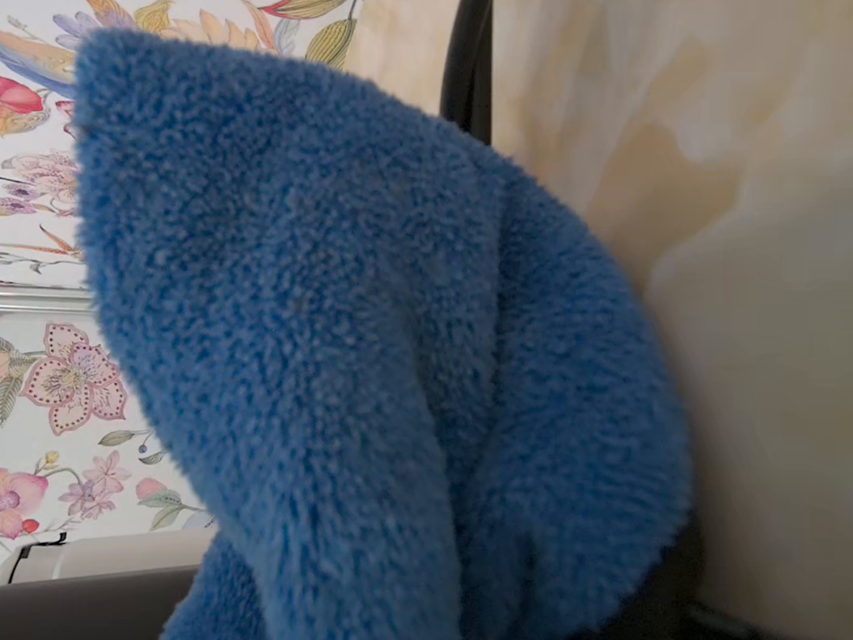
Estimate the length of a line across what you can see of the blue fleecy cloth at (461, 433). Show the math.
Real size ≈ 7.7 cm
Opposite edges: (156, 433), (688, 433)
Size in pixels = 688 - 156 = 532 px
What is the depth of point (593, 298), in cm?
8.2
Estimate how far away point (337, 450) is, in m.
0.066
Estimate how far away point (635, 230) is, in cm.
9.7
